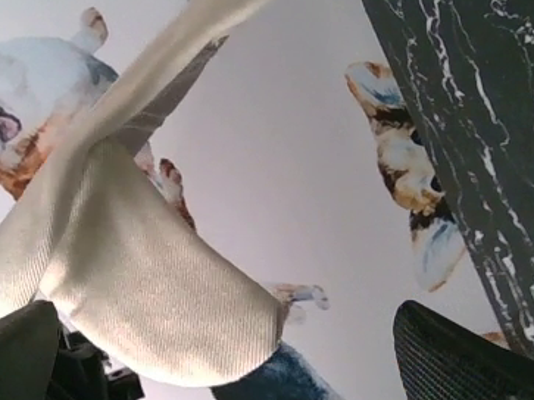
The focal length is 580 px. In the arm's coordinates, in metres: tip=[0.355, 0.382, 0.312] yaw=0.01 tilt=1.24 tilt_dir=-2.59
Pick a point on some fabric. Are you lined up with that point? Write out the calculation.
Fabric: at (90, 240)
Where the gripper would land if lowered straight down: right of the image
Offset right in the image ≈ -0.029 m
Offset up in the image ≈ 0.010 m
Image right, in the arm's axes = (cos(yaw), sin(yaw)) = (cos(0.01), sin(0.01)) = (1.000, 0.010)
Image up, in the arm's axes = (-sin(yaw), cos(yaw)) = (-0.010, 1.000)
Move = offset right × image right + offset up × image up = -0.029 × (1.000, 0.010) + 0.010 × (-0.010, 1.000) = (-0.029, 0.010) m
Target = tip + move = (0.355, 0.382) + (-0.029, 0.010) = (0.326, 0.392) m
Distance to move = √((-0.029)² + 0.010²) = 0.031 m
Lined up (within 0.02 m)? 0.031 ≥ 0.02, so no
